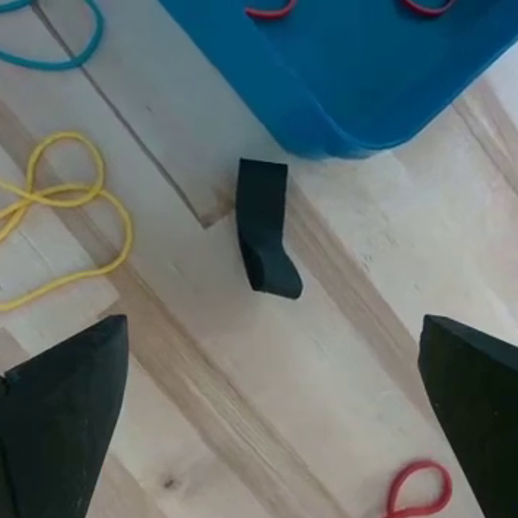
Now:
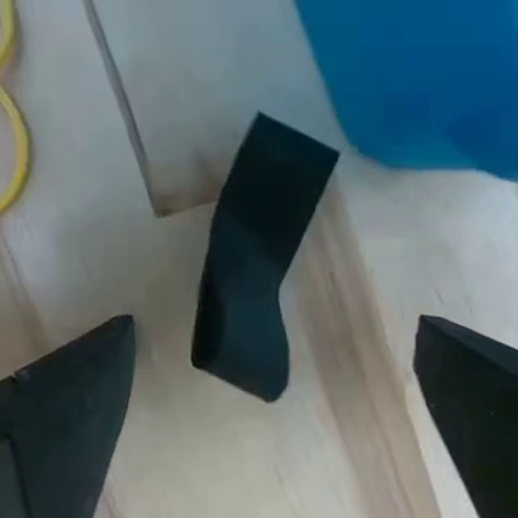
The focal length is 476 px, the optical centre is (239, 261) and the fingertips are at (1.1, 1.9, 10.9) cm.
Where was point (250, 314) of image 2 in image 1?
[273, 259]
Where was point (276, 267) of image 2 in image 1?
[276, 233]
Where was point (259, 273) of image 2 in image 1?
[269, 238]
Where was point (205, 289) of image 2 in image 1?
[244, 256]
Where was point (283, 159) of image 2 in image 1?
[260, 178]
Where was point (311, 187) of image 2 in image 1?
[279, 186]
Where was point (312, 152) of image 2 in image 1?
[274, 169]
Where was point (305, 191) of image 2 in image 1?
[277, 190]
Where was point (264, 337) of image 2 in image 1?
[283, 269]
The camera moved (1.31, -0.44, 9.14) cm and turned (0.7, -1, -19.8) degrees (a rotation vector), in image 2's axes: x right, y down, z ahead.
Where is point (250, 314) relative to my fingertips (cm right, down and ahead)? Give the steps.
Same point in image 1: (273, 259)
Lens distortion: small
Corrected for the turn = (273, 259) rotated by (-0.7, 1, 19.8) degrees = (279, 278)
Parallax in y = 278 - 314 = -36 px
Pixels from centre = 278 - 261 = 17 px
Depth = (focal length * move down - pixels from centre * move ahead) / parallax = (476 * (-0.44) - 17 * 9.14) / (-36) = (-209.44 - 155.38) / (-36) = -364.82 / (-36) = 10.1 cm
Right of the camera = (x - centre x) * depth / focal length = (250 - 239) * 10.1 / 476 = 0.2 cm
Down from the camera = (y - centre y) * depth / focal length = (314 - 261) * 10.1 / 476 = 1.1 cm
Offset = (right, down, depth) - fingertips = (0.2, 1.1, 10.1) - (1.1, 1.9, 10.9) = (-0.9, -0.8, -0.8) cm
Between the fingers? yes
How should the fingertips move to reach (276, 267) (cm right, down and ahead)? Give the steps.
Same point in image 1: (276, 233)
Lens distortion: small
Corrected for the turn = (276, 233) rotated by (-0.7, 1, 19.8) degrees = (291, 254)
Parallax in x = 291 - 276 = 15 px
Pixels from centre = 291 - 239 = 52 px
Depth = (focal length * move right - pixels from centre * move ahead) / parallax = (476 * 1.31 - 52 * 9.14) / 15 = (623.56 - 475.28) / 15 = 148.28 / 15 = 9.9 cm
Right of the camera = (x - centre x) * depth / focal length = (276 - 239) * 9.9 / 476 = 0.8 cm
Down from the camera = (y - centre y) * depth / focal length = (267 - 261) * 9.9 / 476 = 0.1 cm
Offset = (right, down, depth) - fingertips = (0.8, 0.1, 9.9) - (1.1, 1.9, 10.9) = (-0.3, -1.8, -1.0) cm
Between the fingers? no
